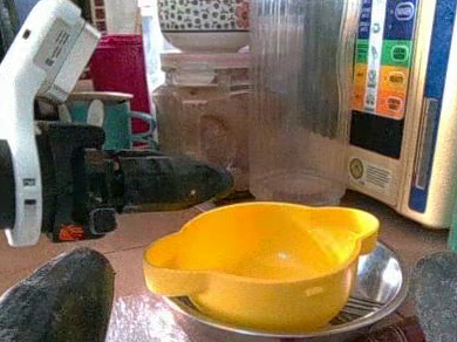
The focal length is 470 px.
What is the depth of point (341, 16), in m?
0.385
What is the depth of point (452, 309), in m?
0.083
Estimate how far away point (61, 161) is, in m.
0.238
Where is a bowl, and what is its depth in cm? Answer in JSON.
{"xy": [266, 261], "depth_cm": 32.5}
